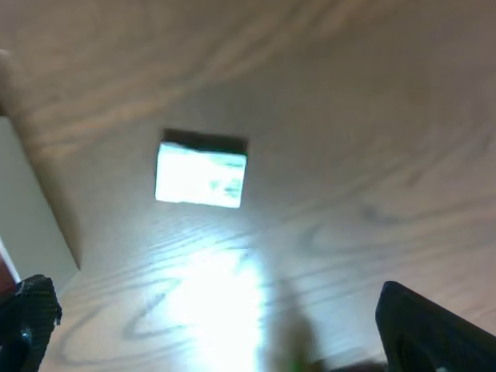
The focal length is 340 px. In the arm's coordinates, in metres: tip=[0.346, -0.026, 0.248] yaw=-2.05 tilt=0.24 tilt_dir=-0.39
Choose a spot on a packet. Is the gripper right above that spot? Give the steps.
Packet: at (199, 177)
Going straight down, the gripper lands at: (218, 174)
Gap right in the image: about -0.019 m
Gap up in the image: about -0.003 m
Image right, in the arm's axes = (cos(yaw), sin(yaw)) = (cos(-2.05), sin(-2.05)) = (-0.461, -0.887)
Image up, in the arm's axes = (-sin(yaw), cos(yaw)) = (0.887, -0.461)
Move = gap right * image right + gap up * image up = -0.019 * (-0.461, -0.887) + (-0.003) * (0.887, -0.461) = (0.006, 0.018) m
Goal = tip + move = (0.346, -0.026) + (0.006, 0.018) = (0.352, -0.008) m
Length of the move = sqrt(0.006^2 + 0.018^2) = 0.019 m
Lined up (within 0.02 m)? 0.019 < 0.02, so yes
